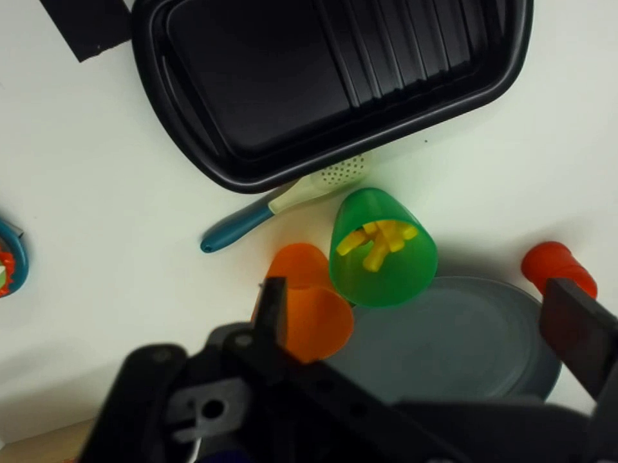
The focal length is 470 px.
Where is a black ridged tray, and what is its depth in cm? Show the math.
Location: (268, 84)
Opposite edges: (147, 98), (497, 98)
Apparent span = 497 - 147 = 350 px
Physical span ~ 24.0 cm
Depth = focal length * physical span / apparent span = 470 * 24.0 / 350 = 32.2 cm
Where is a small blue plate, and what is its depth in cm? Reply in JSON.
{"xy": [22, 260], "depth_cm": 39.4}
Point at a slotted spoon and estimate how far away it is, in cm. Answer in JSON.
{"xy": [248, 222], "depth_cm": 39.0}
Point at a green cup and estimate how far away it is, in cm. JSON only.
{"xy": [384, 256], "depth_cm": 38.4}
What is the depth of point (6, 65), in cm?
32.9
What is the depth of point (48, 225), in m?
0.394
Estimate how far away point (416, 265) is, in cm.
36.2
